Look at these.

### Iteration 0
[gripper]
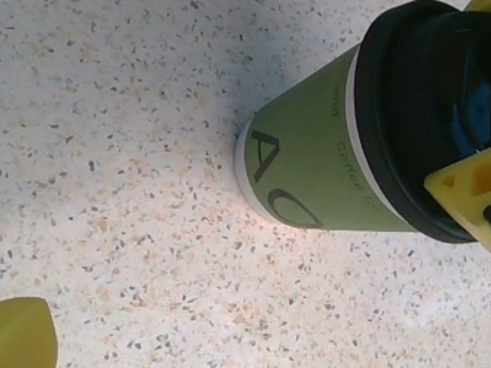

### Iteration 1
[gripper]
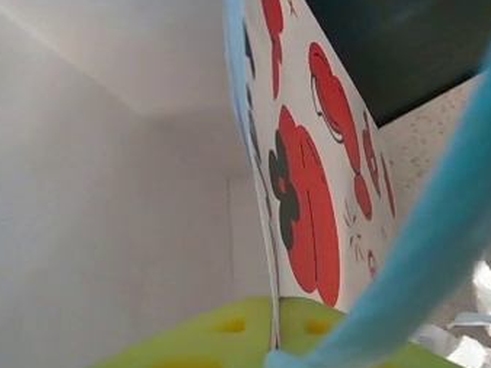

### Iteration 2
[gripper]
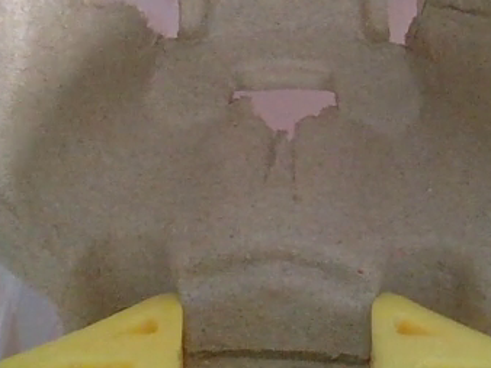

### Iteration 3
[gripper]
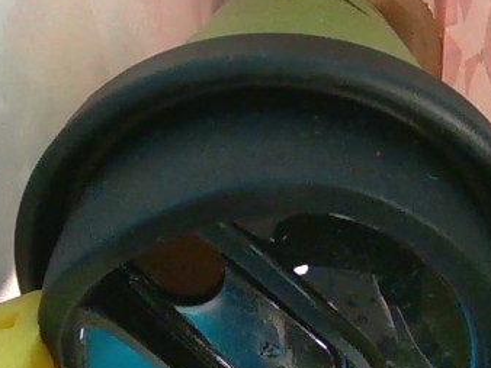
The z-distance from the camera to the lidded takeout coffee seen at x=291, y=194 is 6.5cm.
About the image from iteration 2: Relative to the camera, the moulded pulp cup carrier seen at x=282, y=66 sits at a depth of 10.4cm.
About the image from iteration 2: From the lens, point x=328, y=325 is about 8.6cm away.
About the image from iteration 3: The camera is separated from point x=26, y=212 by 9.0cm.
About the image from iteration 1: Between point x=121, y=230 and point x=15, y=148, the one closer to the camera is point x=15, y=148.
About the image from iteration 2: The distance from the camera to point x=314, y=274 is 8.5cm.
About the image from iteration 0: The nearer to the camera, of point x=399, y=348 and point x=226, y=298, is point x=226, y=298.
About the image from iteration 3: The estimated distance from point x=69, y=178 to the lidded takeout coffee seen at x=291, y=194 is 3.9cm.
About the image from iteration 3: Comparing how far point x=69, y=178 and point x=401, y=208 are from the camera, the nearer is point x=401, y=208.
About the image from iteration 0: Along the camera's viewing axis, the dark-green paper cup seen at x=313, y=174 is 21.2cm out.
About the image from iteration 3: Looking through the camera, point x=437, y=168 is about 7.7cm away.
